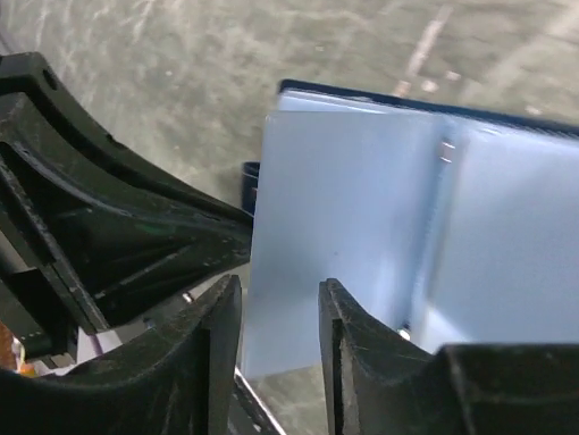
Would the spot at <171, 72> be farther from the viewpoint than the spot at <3, 7>? Reply YES or NO. Answer: NO
Find the depth of the spot at <210, 304>. (in centimeters) Roughly is fine. Answer: 11cm
Is the spot at <201, 61> or the spot at <185, 408> the nearer one? Answer: the spot at <185, 408>
In this photo, does the spot at <261, 419> lie less than 20cm from the point the shot was taken from? Reply YES or NO. Answer: NO
At what distance from the camera does the spot at <125, 207> appear? (in centimeters) Roughly is fine. Answer: 16cm
